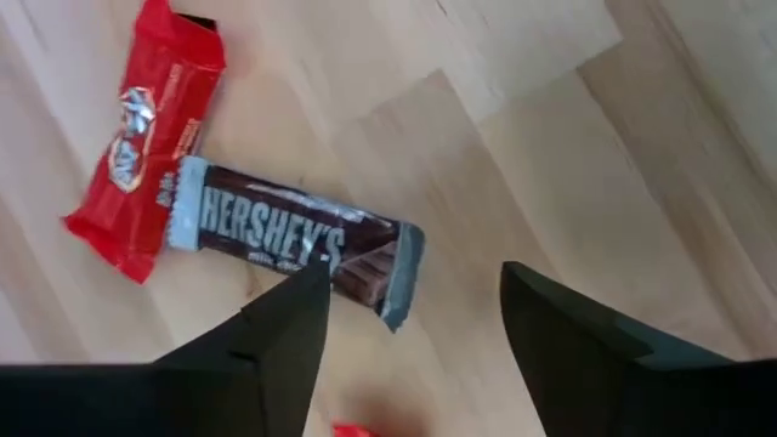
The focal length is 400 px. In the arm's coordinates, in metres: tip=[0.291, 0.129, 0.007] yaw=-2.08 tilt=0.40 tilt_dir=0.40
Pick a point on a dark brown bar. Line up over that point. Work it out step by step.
Dark brown bar: at (295, 240)
Where the gripper would land: (437, 270)
Error right in the picture: about -0.042 m
Error up in the picture: about 0.008 m
Picture right, in the arm's axes = (cos(yaw), sin(yaw)) = (cos(-2.08), sin(-2.08)) = (-0.487, -0.873)
Picture up, in the arm's axes = (-sin(yaw), cos(yaw)) = (0.873, -0.487)
Move = error right * picture right + error up * picture up = -0.042 * (-0.487, -0.873) + 0.008 * (0.873, -0.487) = (0.027, 0.033) m
Target = tip + move = (0.291, 0.129) + (0.027, 0.033) = (0.318, 0.162) m
Distance to move = sqrt(0.027^2 + 0.033^2) = 0.043 m
Lined up already (within 0.02 m)? 0.043 >= 0.02, so no
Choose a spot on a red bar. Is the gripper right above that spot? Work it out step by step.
Red bar: at (145, 134)
Where the gripper would land: (437, 270)
Error right in the picture: about -0.091 m
Error up in the picture: about 0.042 m
Picture right, in the arm's axes = (cos(yaw), sin(yaw)) = (cos(-2.08), sin(-2.08)) = (-0.487, -0.873)
Picture up, in the arm's axes = (-sin(yaw), cos(yaw)) = (0.873, -0.487)
Move = error right * picture right + error up * picture up = -0.091 * (-0.487, -0.873) + 0.042 * (0.873, -0.487) = (0.081, 0.059) m
Target = tip + move = (0.291, 0.129) + (0.081, 0.059) = (0.372, 0.188) m
Distance to move = sqrt(0.081^2 + 0.059^2) = 0.100 m
Lined up (within 0.02 m)? 0.100 >= 0.02, so no
